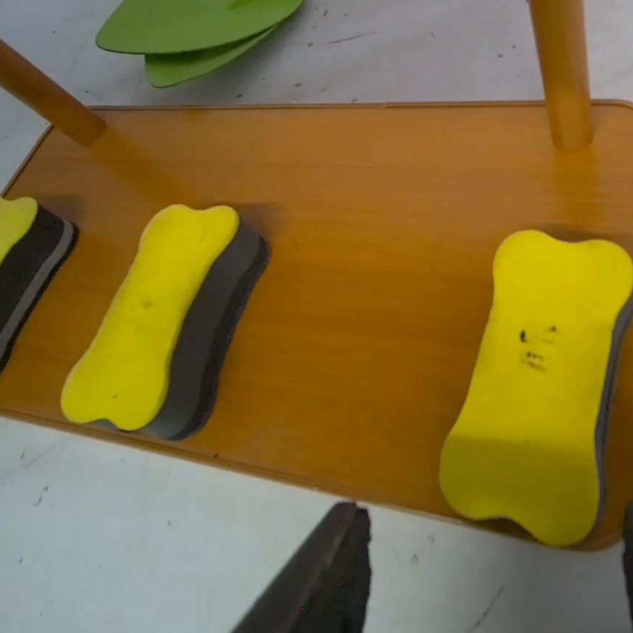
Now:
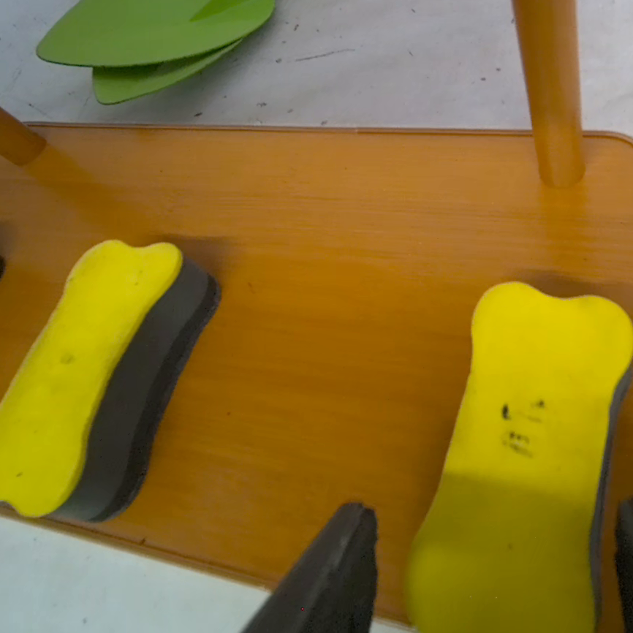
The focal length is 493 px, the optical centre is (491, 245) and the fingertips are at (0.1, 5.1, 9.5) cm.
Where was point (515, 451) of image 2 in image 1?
[531, 367]
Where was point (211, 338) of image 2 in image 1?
[264, 289]
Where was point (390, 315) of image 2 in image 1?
[420, 265]
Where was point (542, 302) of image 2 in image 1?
[554, 246]
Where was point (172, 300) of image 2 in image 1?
[231, 255]
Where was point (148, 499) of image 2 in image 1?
[218, 422]
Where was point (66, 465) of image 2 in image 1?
[153, 388]
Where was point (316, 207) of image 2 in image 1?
[352, 174]
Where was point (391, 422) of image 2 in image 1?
[424, 355]
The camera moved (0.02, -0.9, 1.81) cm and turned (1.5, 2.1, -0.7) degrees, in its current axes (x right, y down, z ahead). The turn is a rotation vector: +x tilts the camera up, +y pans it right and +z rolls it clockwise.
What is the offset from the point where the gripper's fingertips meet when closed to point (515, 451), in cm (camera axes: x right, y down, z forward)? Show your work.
Match in image 1: (531, 367)
Lens distortion: small
With the camera's turn undone = (531, 367) rotated by (-1.5, -2.1, 0.7) degrees = (511, 381)
Disparity in y = 381 − 451 = -70 px
Pixels from centre = 381 − 245 = 136 px
Depth = (focal length × move down − pixels from centre × move ahead) ÷ disparity = (493 × (-0.9) − 136 × 1.81) ÷ (-70) = (-443.7 − 246.16) ÷ (-70) = -689.86 ÷ (-70) = 9.9 cm
Right of the camera ≈ 0.5 cm
Down from the camera ≈ 3.9 cm
Offset = (right, down, depth) − fingertips = (0.5, 3.9, 9.9) − (0.1, 5.1, 9.5) = (0.4, -1.2, 0.4) cm
Between the fingers? maybe
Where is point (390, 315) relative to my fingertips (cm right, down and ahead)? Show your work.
Match in image 1: (420, 265)
Lens distortion: small, but non-square pixels can throw off triangulation
Depth by eye ≈ 14.9 cm
Right of the camera = (x − centre x) × depth ÷ focal length = (390 − 491) × 14.9 ÷ 493 = -3.1 cm
Down from the camera = (y − centre y) × depth ÷ focal length = (315 − 245) × 14.9 ÷ 493 = 2.1 cm
Offset = (right, down, depth) − fingertips = (-3.1, 2.1, 14.9) − (0.1, 5.1, 9.5) = (-3.2, -3.0, 5.4) cm
Between the fingers? no
